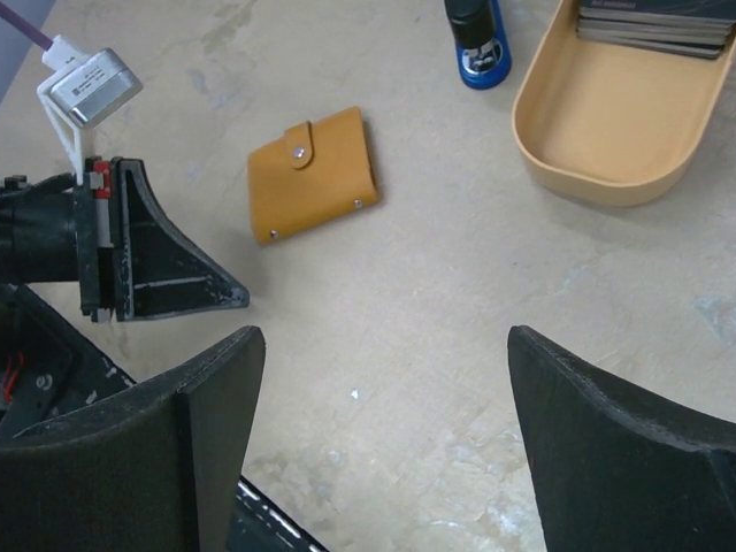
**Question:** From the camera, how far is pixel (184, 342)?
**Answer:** I'd say 16.3 inches.

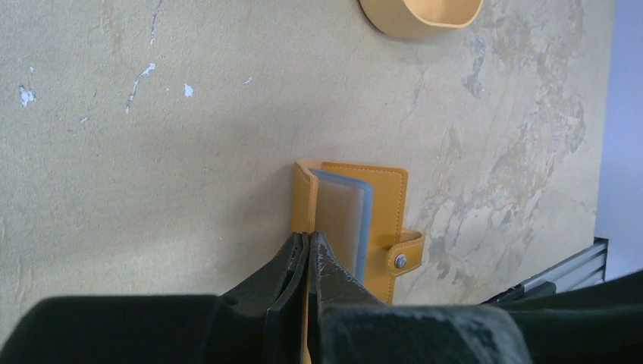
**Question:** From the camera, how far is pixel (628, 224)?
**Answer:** I'd say 20.7 inches.

